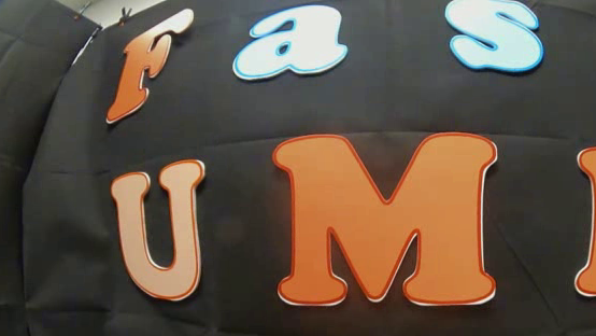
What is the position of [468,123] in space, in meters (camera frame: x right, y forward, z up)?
(0.268, 0.515, 0.096)

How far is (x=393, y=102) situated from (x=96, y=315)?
862 mm

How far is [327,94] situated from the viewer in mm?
610

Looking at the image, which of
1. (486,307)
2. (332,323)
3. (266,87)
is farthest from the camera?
(266,87)

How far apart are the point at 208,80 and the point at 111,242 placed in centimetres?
45.8

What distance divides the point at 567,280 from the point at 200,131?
737 mm

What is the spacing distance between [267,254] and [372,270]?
0.599 ft

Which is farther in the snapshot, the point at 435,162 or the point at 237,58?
the point at 237,58

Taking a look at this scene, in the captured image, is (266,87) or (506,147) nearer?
(506,147)

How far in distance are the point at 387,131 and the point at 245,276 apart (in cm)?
36.6

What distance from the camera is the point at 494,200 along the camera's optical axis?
0.466 meters

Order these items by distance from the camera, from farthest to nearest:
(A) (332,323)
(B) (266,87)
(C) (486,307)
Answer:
(B) (266,87) → (A) (332,323) → (C) (486,307)

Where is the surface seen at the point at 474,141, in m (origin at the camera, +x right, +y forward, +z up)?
(0.271, 0.495, 0.060)

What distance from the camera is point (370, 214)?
514 mm

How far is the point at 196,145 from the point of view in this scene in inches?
26.47

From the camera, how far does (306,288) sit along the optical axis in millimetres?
526

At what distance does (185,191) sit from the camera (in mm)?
650

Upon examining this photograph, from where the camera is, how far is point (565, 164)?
17.51 inches

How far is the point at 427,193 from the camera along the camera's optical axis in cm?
49.4

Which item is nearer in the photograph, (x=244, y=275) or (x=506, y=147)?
(x=506, y=147)

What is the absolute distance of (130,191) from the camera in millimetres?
703

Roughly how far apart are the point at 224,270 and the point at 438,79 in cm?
53.6

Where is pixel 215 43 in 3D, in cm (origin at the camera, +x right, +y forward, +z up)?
(-20.9, 75.4, 34.2)
